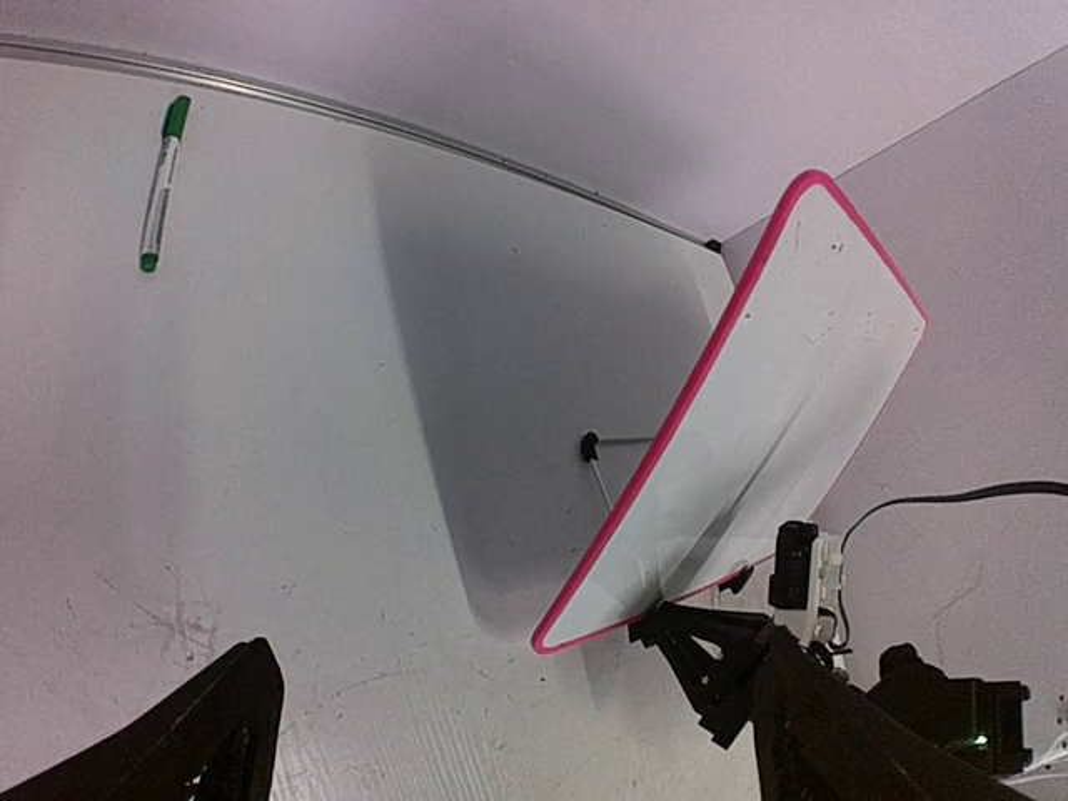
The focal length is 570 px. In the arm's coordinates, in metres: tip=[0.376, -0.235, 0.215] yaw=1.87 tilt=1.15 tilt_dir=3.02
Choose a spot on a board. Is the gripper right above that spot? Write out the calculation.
Board: pixel (786, 384)
Going straight down, the gripper lands at: (232, 665)
Offset right in the picture ~ 0.227 m
Offset up in the picture ~ 0.161 m
Picture right, in the arm's axes = (cos(yaw), sin(yaw)) = (cos(1.87), sin(1.87)) = (-0.295, 0.956)
Picture up, in the arm's axes = (-sin(yaw), cos(yaw)) = (-0.956, -0.295)
Move = offset right * picture right + offset up * picture up = 0.227 * (-0.295, 0.956) + 0.161 * (-0.956, -0.295) = (-0.221, 0.170) m
Goal = tip + move = (0.376, -0.235) + (-0.221, 0.170) = (0.155, -0.065) m
Distance to move = sqrt((-0.221)**2 + 0.170**2) = 0.279 m
Lined up (within 0.02 m)? 0.279 >= 0.02, so no
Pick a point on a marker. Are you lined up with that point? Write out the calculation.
Marker: pixel (162, 184)
Going straight down, the gripper lands at: (232, 665)
Offset right in the picture ~ -0.115 m
Offset up in the picture ~ 0.248 m
Picture right, in the arm's axes = (cos(yaw), sin(yaw)) = (cos(1.87), sin(1.87)) = (-0.295, 0.956)
Picture up, in the arm's axes = (-sin(yaw), cos(yaw)) = (-0.956, -0.295)
Move = offset right * picture right + offset up * picture up = -0.115 * (-0.295, 0.956) + 0.248 * (-0.956, -0.295) = (-0.203, -0.183) m
Goal = tip + move = (0.376, -0.235) + (-0.203, -0.183) = (0.173, -0.418) m
Distance to move = sqrt((-0.203)**2 + (-0.183)**2) = 0.273 m
Lined up (within 0.02 m)? 0.273 >= 0.02, so no
